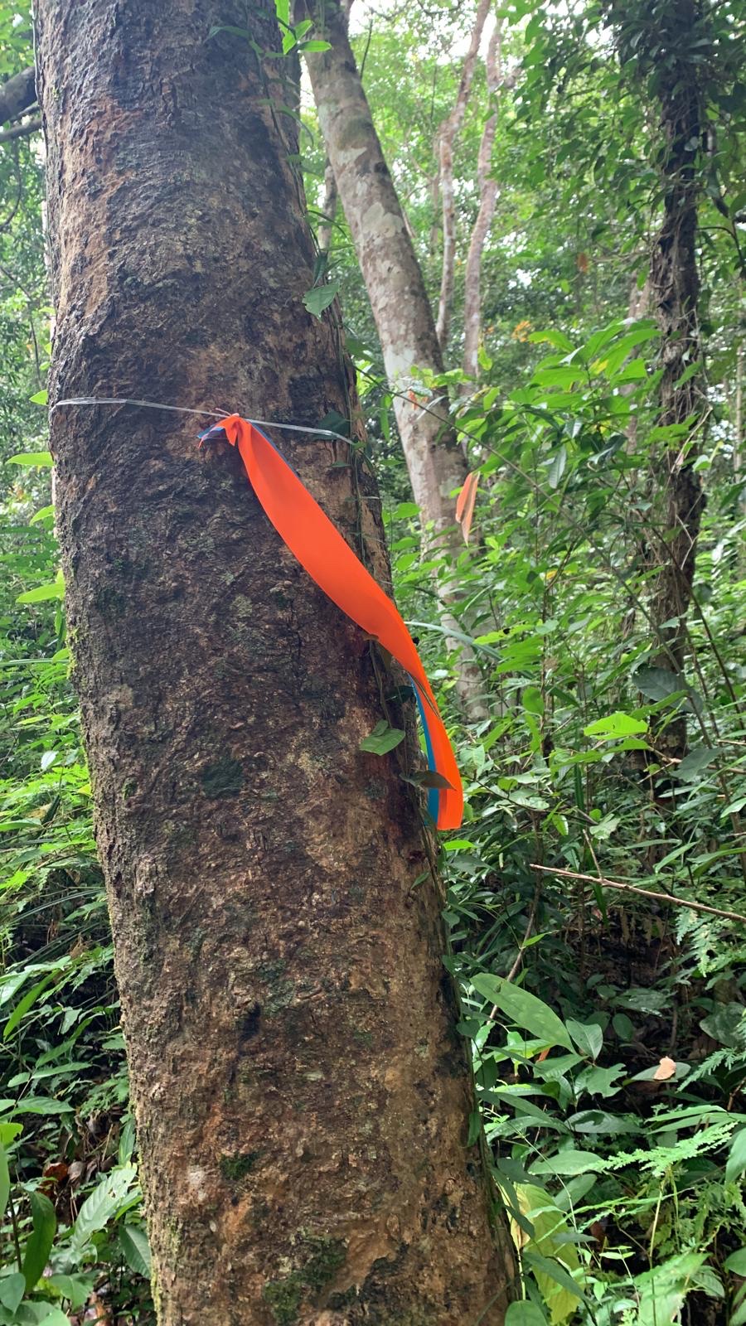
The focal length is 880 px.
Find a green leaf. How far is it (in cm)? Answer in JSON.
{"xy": [523, 1009], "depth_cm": 81.2}
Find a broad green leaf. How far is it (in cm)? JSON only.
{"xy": [39, 1239], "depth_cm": 86.8}
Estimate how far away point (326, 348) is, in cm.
98.1
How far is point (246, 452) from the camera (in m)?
0.86
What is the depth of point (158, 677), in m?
0.85
